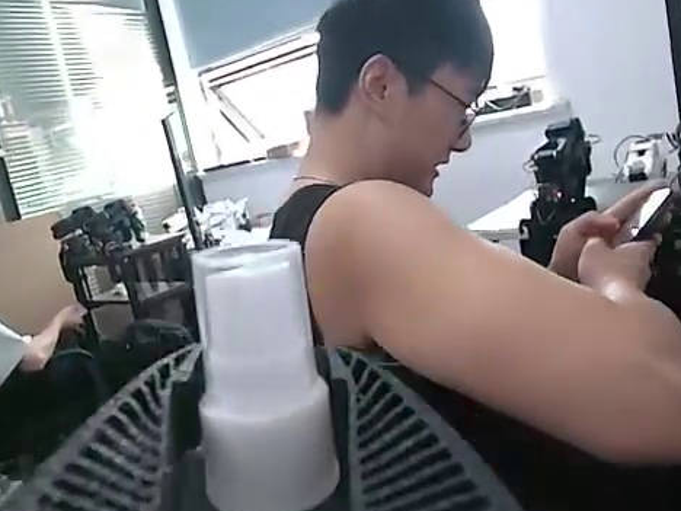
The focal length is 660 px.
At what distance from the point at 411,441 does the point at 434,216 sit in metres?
0.50

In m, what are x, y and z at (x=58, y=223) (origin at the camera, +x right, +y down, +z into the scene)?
(-1.017, -0.116, 2.334)

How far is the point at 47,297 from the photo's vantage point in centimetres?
247.0

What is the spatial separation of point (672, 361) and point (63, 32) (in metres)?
3.06

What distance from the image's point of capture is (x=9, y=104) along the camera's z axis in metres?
2.81

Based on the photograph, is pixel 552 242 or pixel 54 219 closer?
pixel 552 242

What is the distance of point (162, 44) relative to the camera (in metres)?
3.22

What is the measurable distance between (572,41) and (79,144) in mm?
2120

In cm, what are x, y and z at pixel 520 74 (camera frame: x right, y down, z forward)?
(60.2, -60.7, 224.9)

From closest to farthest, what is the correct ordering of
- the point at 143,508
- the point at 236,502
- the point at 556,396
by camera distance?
the point at 143,508, the point at 236,502, the point at 556,396

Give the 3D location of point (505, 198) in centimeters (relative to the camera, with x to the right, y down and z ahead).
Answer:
(58.6, -20.2, 238.2)

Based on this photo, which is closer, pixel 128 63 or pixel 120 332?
pixel 120 332

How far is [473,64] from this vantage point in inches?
28.05

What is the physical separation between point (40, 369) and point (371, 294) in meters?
1.61

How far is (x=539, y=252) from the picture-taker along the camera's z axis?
1.25 metres

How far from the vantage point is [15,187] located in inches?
111.10

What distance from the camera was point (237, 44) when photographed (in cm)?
293.6

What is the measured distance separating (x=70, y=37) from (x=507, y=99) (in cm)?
199.0

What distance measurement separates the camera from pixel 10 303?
238.1 centimetres

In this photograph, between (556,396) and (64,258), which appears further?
(64,258)

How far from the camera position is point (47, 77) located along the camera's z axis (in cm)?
289.9

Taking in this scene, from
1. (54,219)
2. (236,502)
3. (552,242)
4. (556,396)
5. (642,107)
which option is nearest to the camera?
(236,502)

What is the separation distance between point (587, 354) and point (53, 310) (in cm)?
235.8
